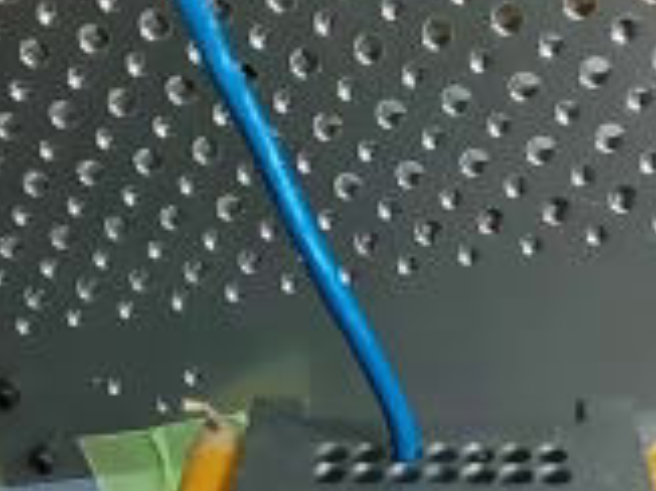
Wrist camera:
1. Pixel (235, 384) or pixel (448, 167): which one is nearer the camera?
Pixel (448, 167).
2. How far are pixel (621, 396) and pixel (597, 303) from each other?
Around 0.04 metres.
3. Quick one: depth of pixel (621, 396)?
Around 0.38 metres.
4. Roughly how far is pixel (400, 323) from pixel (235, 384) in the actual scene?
Around 0.07 metres.
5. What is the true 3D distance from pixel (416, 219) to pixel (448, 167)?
Around 0.02 metres.
